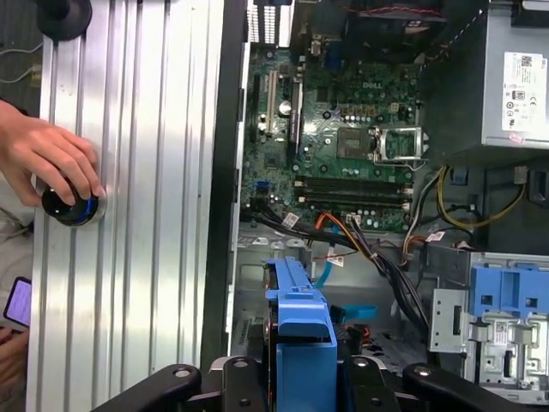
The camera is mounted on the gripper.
Prompt: At which pixel can you see the ribbed metal table, and how far away, in metres?
Response: (138, 215), 0.487m

Prompt: How long would a straight line from the spot at (240, 81) to the spot at (28, 205) be (metres)?
Response: 0.337m

